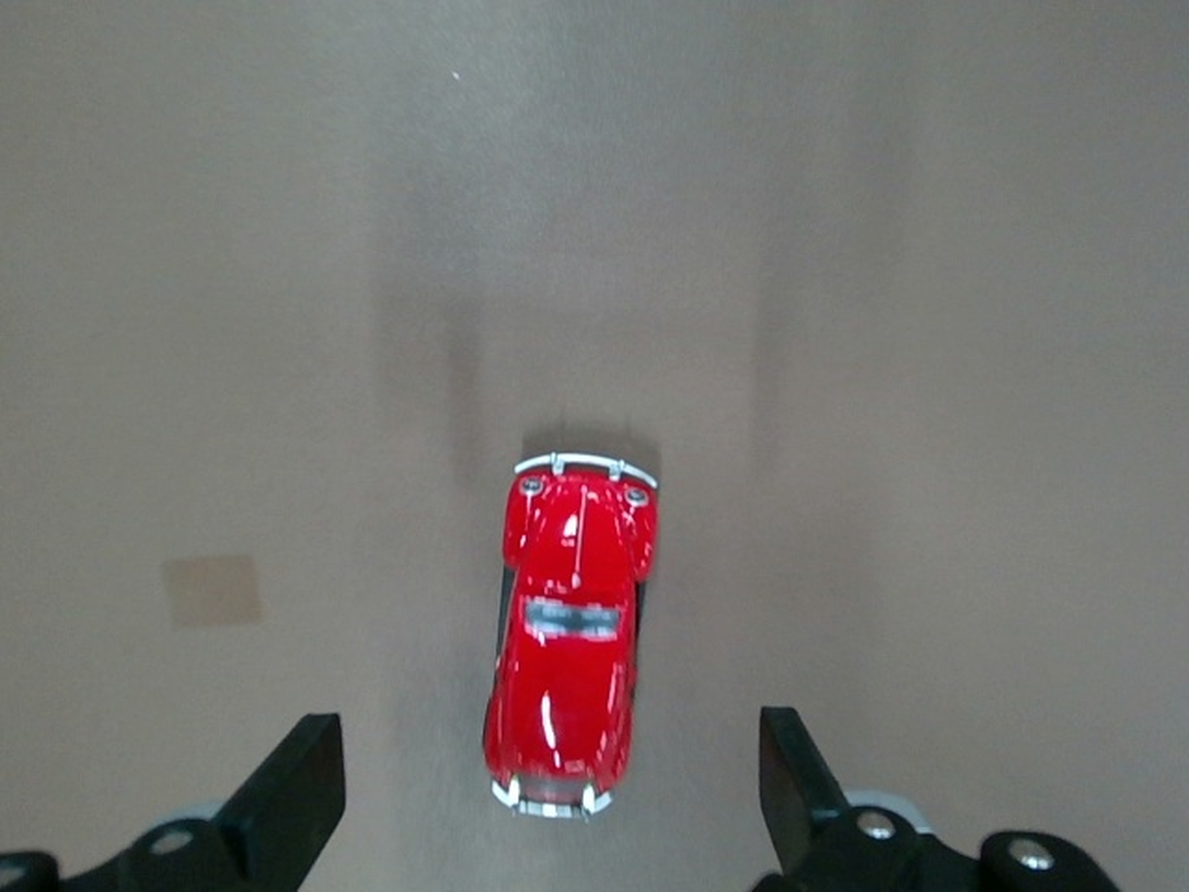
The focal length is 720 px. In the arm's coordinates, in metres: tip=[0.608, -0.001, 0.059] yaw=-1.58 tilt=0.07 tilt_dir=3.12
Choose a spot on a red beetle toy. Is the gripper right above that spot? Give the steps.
Red beetle toy: pixel (567, 634)
Spot straight below the gripper: (563, 657)
Gap right in the picture ≈ 0.001 m
Gap up in the picture ≈ 0.007 m
Picture right, in the arm's axes = (cos(yaw), sin(yaw)) = (cos(-1.58), sin(-1.58)) = (-0.009, -1.000)
Picture up, in the arm's axes = (-sin(yaw), cos(yaw)) = (1.000, -0.009)
Move = gap right · picture right + gap up · picture up = 0.001 · (-0.009, -1.000) + 0.007 · (1.000, -0.009) = (0.007, -0.001) m
New position = tip + move = (0.608, -0.001) + (0.007, -0.001) = (0.615, -0.002) m
Distance to move = √(0.007² + (-0.001)²) = 0.007 m
Lined up (within 0.02 m)? 0.007 < 0.02, so yes
